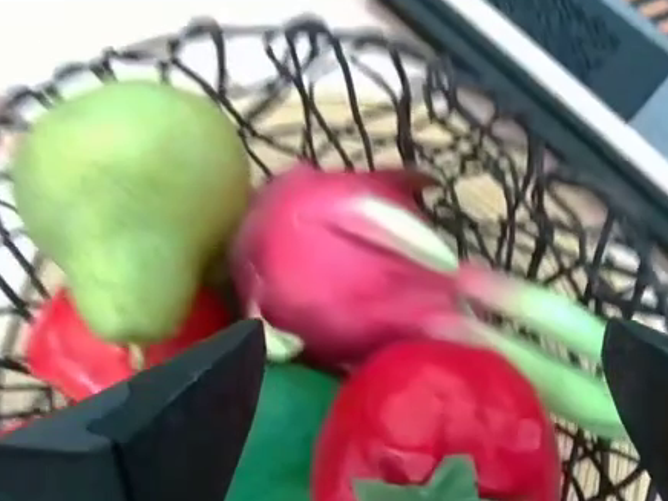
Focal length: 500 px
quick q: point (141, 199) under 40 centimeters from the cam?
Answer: Yes.
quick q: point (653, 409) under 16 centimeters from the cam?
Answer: Yes.
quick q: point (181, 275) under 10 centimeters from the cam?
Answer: No.
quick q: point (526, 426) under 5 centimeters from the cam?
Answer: No.
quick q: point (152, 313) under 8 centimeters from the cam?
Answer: No.
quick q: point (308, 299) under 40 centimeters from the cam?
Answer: Yes.
